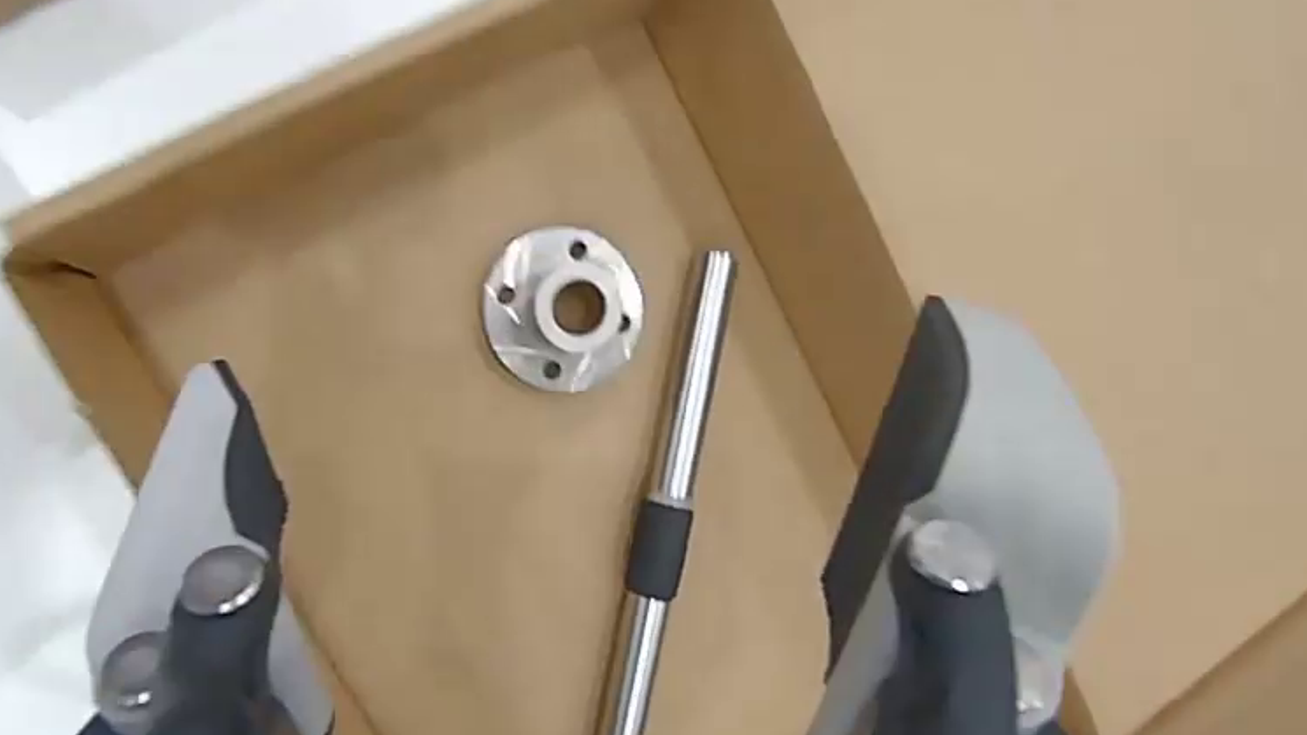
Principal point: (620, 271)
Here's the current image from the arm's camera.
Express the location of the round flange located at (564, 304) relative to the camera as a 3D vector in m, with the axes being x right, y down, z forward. (-0.014, 0.005, 0.291)
